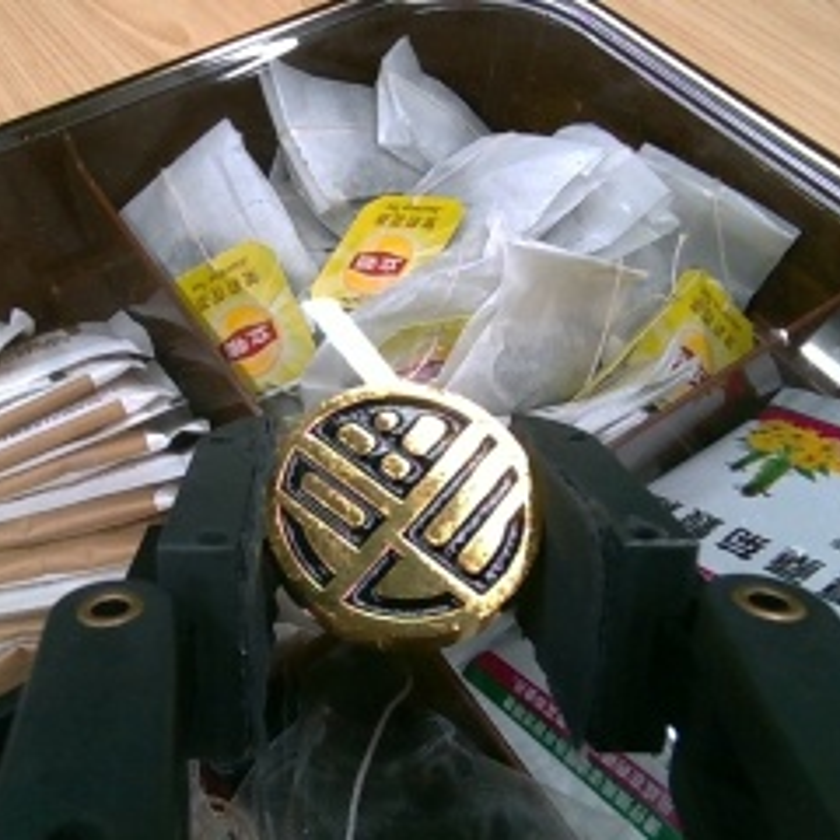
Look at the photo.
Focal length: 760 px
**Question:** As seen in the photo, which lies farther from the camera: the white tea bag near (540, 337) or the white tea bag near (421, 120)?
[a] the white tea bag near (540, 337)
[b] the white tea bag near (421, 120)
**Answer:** [b]

